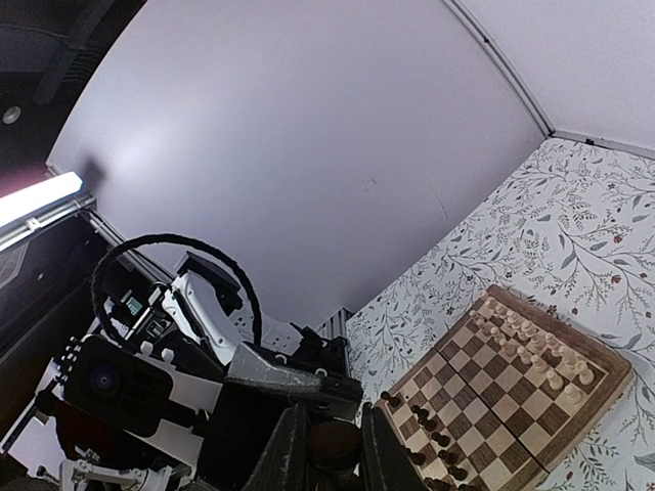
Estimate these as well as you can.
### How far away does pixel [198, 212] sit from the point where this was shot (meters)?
0.836 m

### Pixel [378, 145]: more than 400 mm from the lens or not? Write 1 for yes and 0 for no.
1

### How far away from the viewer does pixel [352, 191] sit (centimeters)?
82.6 cm

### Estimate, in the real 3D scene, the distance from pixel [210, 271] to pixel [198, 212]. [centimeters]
43.3 cm

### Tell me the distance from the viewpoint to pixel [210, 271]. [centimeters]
45.5 cm

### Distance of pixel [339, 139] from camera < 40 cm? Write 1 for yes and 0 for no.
0

